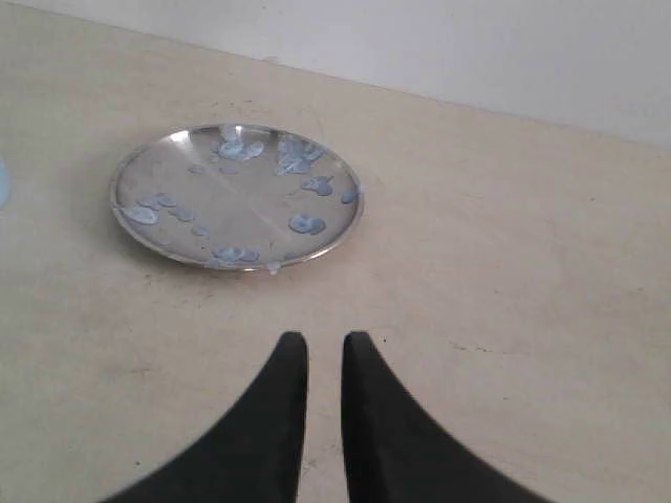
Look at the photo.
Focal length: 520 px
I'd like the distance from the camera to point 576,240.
The camera is separated from point 576,240 by 453 mm.

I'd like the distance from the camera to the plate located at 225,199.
The depth of the plate located at 225,199 is 437 mm.

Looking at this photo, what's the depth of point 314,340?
The distance from the camera to point 314,340 is 331 mm.

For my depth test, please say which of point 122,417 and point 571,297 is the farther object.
Given point 122,417 and point 571,297, the farther one from the lens is point 571,297.

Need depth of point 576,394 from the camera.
Point 576,394 is at a depth of 322 mm.

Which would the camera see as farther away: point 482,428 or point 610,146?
Comparing point 482,428 with point 610,146, the object at greater depth is point 610,146.

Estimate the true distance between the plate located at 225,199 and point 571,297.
The Euclidean distance from the plate located at 225,199 to point 571,297 measures 285 mm.

